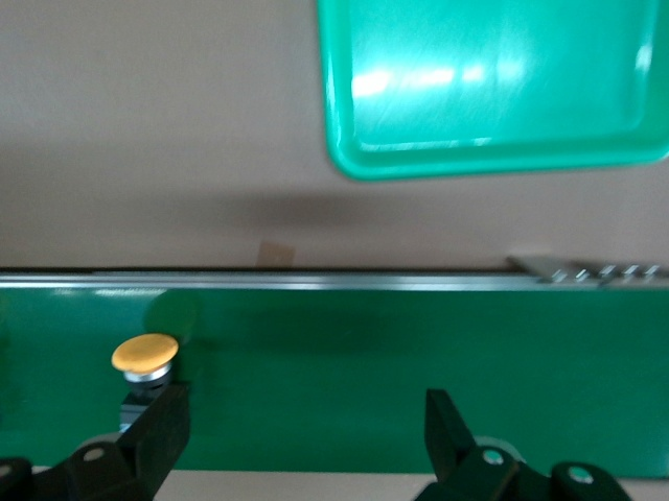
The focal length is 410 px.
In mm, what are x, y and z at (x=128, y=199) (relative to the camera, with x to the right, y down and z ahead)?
(-170, -43, 328)

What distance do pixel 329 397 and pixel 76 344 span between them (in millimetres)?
183

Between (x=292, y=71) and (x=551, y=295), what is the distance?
9.45 inches

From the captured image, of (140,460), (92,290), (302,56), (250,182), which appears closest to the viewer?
(140,460)

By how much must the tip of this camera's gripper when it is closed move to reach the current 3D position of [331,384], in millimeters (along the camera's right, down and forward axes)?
(7, 34, 121)

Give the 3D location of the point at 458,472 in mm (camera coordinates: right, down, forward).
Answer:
(30, 54, 99)

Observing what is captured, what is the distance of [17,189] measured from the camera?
32.8 centimetres

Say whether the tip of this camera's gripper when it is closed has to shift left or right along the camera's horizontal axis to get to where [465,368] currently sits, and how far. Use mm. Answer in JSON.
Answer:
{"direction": "right", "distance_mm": 100}

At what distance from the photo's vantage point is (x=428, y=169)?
29.1cm

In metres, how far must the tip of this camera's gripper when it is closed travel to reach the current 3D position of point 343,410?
0.138

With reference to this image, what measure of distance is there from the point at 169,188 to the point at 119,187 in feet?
0.136

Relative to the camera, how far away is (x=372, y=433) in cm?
29.4

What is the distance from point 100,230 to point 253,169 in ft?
0.461

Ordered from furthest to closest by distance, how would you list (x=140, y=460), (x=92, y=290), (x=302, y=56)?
(x=302, y=56)
(x=92, y=290)
(x=140, y=460)

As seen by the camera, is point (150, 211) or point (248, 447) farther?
point (150, 211)

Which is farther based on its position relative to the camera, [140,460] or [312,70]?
[312,70]

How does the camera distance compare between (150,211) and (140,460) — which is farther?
(150,211)

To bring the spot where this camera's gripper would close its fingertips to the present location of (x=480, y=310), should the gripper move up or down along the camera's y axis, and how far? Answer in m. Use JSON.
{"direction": "up", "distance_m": 0.021}

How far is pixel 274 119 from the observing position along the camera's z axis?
30.7cm

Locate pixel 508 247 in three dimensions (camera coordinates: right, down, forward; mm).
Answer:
(139, -3, 326)

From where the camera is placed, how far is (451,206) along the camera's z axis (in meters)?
0.319

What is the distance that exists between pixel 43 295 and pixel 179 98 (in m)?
0.171

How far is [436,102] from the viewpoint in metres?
0.300

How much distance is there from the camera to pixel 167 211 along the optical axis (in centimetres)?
32.9

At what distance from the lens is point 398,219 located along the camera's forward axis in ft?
1.061

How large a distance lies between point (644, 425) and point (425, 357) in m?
0.170

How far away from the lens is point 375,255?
13.07 inches
